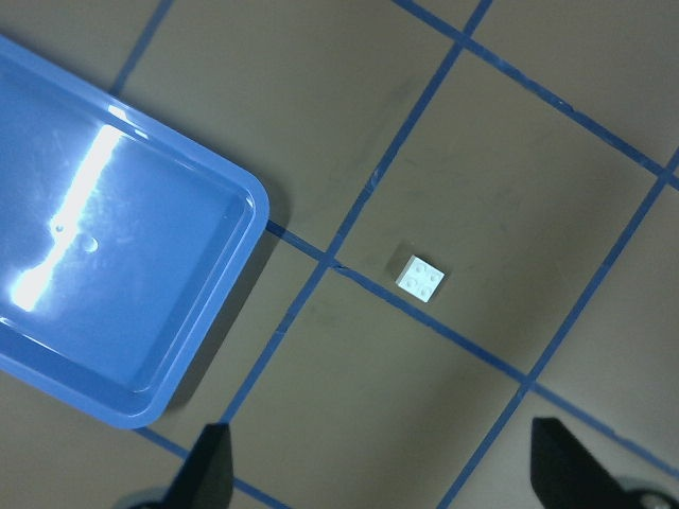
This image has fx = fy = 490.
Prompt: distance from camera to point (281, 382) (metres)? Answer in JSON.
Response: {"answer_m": 0.485}

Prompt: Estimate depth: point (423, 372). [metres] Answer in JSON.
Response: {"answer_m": 0.489}

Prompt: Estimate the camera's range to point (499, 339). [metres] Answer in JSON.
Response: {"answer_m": 0.487}

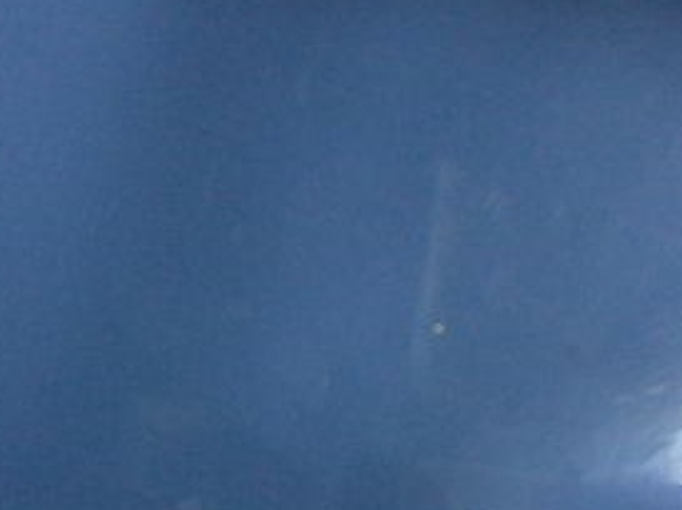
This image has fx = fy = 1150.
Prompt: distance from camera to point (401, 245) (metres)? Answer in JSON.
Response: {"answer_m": 0.148}

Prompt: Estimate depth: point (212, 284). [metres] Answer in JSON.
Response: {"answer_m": 0.142}

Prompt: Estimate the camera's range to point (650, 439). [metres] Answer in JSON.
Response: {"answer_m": 0.175}

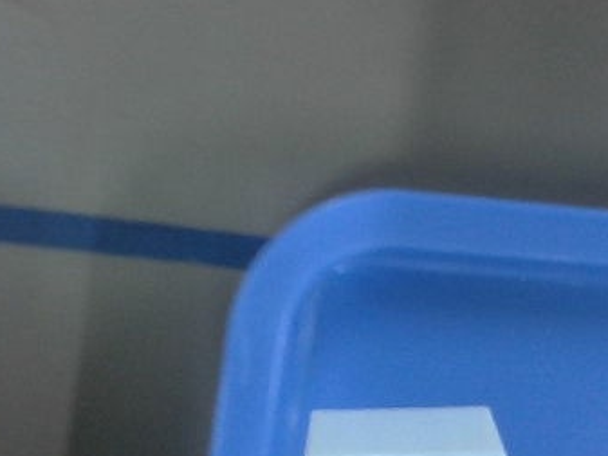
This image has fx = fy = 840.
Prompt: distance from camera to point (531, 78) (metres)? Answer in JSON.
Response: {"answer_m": 0.227}

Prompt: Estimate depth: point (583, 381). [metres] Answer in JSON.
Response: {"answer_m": 0.244}

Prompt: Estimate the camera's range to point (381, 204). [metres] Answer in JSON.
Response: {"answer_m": 0.194}

